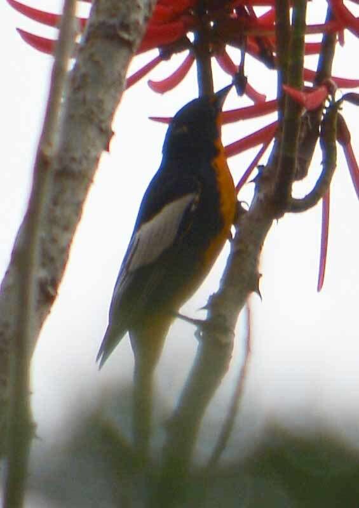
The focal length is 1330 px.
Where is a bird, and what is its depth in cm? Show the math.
Location: (173, 244)
Edges: (137, 445), (221, 89)
Size in the image = sqrt((221 - 137)^2 + (445 - 89)^2) = 366 px
Actual size: about 20.0 cm
Depth = focal length * actual size / size in the image = 1330 * 20.0 / 366 = 72.7 cm
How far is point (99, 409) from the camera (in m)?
0.313
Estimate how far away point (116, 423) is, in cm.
31.7
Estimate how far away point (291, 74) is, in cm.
44.2
